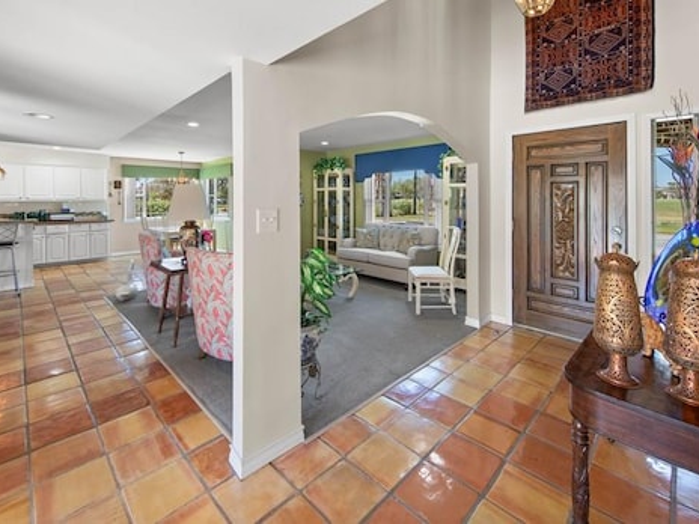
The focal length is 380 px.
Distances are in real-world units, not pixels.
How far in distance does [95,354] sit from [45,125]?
7.99 ft

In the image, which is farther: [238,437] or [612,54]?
[612,54]

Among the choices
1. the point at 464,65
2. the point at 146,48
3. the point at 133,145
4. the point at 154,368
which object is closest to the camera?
the point at 146,48

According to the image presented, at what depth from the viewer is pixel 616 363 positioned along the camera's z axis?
115cm

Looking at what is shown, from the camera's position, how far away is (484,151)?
3907 mm

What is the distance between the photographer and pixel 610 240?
3412mm

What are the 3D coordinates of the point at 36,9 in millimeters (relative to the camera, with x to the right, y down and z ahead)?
(-1275, -1027, 1480)

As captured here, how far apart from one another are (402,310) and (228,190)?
265 inches

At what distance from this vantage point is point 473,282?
398cm

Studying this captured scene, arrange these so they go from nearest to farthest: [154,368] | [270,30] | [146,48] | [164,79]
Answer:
[270,30] → [146,48] → [164,79] → [154,368]

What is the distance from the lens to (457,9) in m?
3.37

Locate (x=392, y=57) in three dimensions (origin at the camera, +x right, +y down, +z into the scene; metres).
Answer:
(0.27, -1.31, 2.45)

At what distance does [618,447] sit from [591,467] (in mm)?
278

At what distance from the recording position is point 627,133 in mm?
3253

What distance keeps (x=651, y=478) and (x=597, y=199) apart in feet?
7.83

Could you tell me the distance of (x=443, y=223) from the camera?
5.69 metres

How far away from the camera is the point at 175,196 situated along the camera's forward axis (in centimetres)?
376

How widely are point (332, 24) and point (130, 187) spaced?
8805 mm

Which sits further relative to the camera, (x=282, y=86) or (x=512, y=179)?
(x=512, y=179)

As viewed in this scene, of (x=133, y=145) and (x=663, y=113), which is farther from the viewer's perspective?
(x=133, y=145)

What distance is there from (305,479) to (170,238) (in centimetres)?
397

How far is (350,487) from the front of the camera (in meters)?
1.73

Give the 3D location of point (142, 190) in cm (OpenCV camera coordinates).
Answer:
(-504, -173, 892)
